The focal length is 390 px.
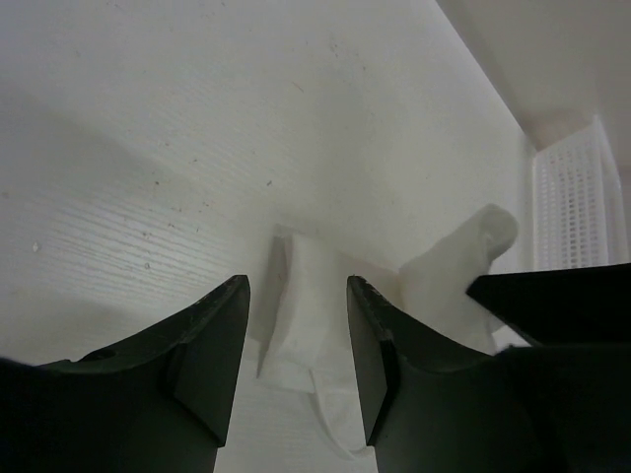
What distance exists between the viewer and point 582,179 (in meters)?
0.61

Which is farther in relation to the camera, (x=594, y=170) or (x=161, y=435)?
(x=594, y=170)

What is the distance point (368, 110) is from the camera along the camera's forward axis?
1.165ft

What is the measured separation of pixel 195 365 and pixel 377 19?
1.321ft

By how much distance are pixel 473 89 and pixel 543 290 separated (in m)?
0.44

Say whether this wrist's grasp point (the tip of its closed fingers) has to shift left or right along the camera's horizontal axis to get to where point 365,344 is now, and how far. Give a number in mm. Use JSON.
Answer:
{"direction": "right", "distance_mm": 20}

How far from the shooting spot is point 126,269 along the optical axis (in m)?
0.19

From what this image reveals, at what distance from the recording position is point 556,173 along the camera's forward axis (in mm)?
653

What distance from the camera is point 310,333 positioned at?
0.27 metres

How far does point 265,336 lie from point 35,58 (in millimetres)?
191

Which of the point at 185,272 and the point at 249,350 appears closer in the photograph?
the point at 185,272

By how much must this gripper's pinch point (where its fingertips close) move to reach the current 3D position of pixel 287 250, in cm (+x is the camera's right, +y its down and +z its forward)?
(-1.0, -1.0, 12.0)

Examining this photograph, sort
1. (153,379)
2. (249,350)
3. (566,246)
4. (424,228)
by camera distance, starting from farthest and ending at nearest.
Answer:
(566,246) → (424,228) → (249,350) → (153,379)

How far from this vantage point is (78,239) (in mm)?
180

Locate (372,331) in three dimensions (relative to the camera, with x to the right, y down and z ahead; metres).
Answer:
(0.015, 0.021, 0.092)

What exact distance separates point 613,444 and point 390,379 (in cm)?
4.6

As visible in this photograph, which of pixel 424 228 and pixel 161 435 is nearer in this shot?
pixel 161 435

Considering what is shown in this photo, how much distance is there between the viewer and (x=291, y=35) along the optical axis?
296mm

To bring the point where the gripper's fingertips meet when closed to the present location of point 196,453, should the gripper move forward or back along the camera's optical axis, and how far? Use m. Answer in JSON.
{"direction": "back", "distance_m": 0.062}

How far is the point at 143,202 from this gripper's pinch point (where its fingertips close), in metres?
0.11

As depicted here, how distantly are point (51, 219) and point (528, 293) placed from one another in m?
0.23

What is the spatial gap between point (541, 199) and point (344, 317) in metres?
0.54

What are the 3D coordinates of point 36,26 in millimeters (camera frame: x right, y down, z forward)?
(-127, -101, 178)

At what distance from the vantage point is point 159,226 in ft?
0.68

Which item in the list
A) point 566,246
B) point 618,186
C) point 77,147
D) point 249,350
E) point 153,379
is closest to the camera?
point 153,379

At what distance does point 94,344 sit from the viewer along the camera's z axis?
0.18 metres

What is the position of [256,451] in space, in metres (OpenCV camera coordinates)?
(-0.031, 0.128, 0.234)
